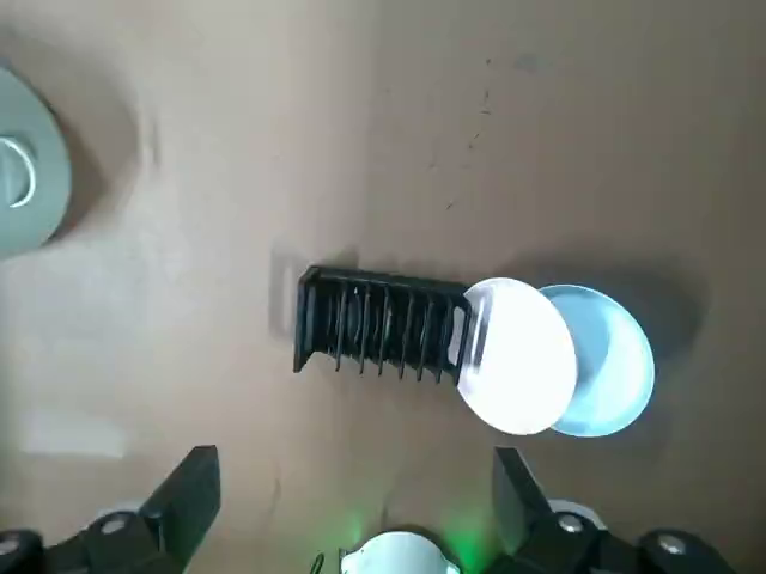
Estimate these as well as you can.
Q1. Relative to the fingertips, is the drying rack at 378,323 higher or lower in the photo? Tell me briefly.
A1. In the photo, the drying rack at 378,323 appears higher than the fingertips.

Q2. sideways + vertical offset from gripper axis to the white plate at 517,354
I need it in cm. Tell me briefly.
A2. The gripper should go 17.0 centimetres right and 7.4 centimetres down.

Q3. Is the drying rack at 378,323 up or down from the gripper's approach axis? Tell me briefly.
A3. Move down.

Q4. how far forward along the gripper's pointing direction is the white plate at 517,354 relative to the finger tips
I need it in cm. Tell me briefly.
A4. 40.8 centimetres more.

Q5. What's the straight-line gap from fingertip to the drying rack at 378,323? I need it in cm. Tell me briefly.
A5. Distance is 44.2 centimetres.

